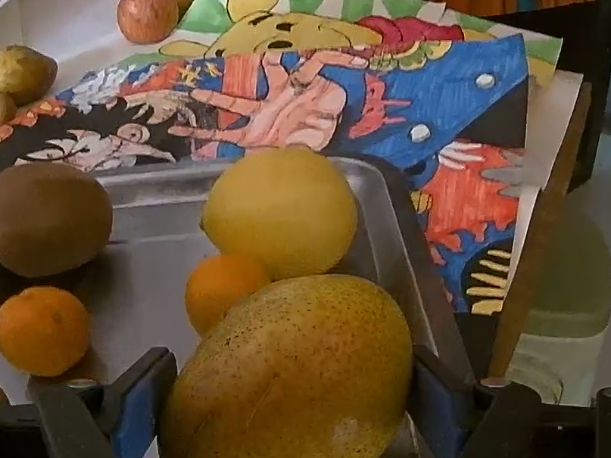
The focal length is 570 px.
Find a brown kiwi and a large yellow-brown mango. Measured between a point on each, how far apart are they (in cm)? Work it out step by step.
Brown kiwi: at (45, 217), depth ~ 22.6 cm
Large yellow-brown mango: at (292, 395), depth ~ 10.4 cm
Offset across the image ~ 11.0 cm
Depth offset = 22.6 - 10.4 = 12.2 cm
Straight-line distance = sqrt(offset across the image**2 + depth offset**2) = sqrt(11.0**2 + 12.2**2) = 16.4 cm
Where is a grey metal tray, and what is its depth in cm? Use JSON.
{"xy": [132, 296], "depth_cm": 23.6}
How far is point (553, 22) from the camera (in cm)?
103.7
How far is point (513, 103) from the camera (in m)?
0.291
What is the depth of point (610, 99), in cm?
159.6
